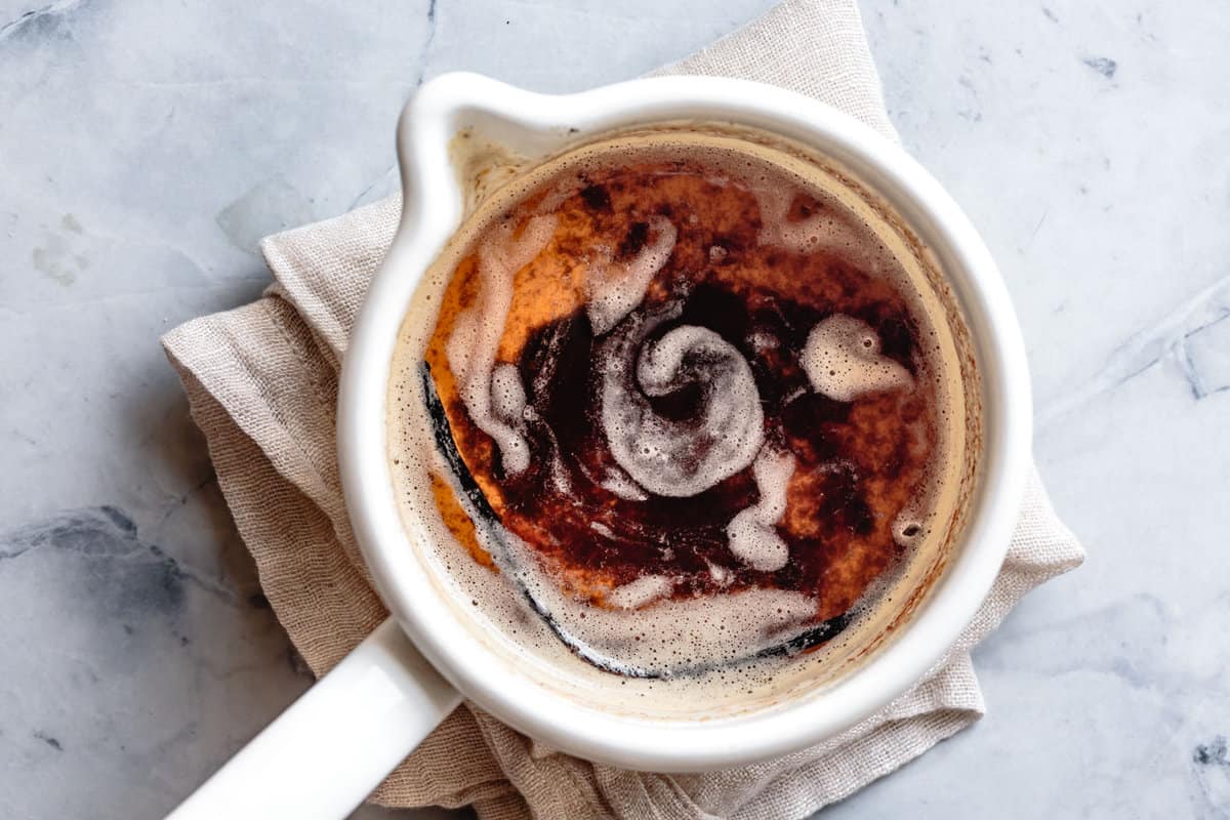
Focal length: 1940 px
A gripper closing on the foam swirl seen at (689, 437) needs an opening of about 3.5 centimetres.
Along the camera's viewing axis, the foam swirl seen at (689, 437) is 42.6 centimetres out.
